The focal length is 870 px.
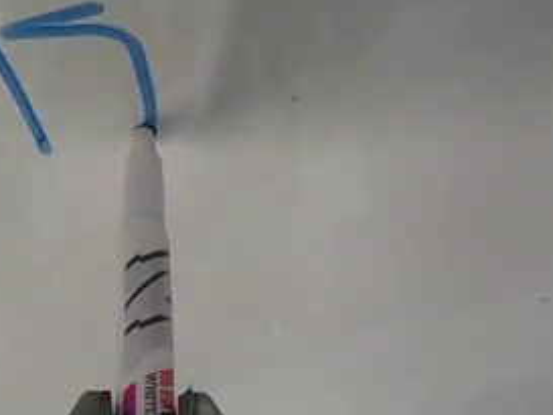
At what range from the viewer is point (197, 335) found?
245mm

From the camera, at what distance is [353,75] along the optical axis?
18.6cm

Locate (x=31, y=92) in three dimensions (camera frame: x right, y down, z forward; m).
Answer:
(-0.050, -0.023, 0.174)

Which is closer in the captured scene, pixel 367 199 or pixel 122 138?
pixel 122 138

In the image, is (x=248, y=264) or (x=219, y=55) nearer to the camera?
(x=219, y=55)

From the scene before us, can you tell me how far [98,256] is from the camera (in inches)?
8.43

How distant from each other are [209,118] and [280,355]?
9.7 cm

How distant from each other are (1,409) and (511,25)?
180 millimetres

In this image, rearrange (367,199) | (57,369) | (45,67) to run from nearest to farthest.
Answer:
(45,67) < (367,199) < (57,369)

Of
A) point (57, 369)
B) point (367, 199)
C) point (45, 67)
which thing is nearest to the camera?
point (45, 67)

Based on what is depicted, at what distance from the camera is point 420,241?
0.751 feet

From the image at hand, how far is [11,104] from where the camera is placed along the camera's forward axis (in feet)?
0.575

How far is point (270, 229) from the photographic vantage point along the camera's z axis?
8.56 inches

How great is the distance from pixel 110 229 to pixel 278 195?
1.61 inches

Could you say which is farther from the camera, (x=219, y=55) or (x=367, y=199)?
(x=367, y=199)

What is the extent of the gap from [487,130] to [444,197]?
0.021 metres

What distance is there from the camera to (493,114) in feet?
0.656

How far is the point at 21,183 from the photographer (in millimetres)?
192

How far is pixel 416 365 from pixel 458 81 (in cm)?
11.1

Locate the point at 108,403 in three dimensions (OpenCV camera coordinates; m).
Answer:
(-0.025, 0.030, 0.128)

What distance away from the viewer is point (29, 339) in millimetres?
236

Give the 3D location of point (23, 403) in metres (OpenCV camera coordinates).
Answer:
(-0.079, 0.061, 0.259)

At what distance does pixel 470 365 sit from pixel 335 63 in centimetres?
13.2
